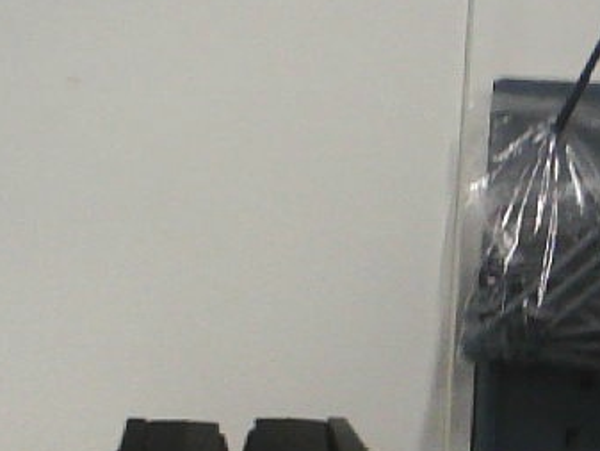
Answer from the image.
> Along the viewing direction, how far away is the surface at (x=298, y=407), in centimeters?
89.8
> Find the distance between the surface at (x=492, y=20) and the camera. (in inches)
36.4
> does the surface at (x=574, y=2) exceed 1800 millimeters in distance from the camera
No
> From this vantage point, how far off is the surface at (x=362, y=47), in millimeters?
905
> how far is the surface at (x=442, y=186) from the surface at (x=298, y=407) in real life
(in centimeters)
27.0
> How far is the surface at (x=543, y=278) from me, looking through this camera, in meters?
0.835
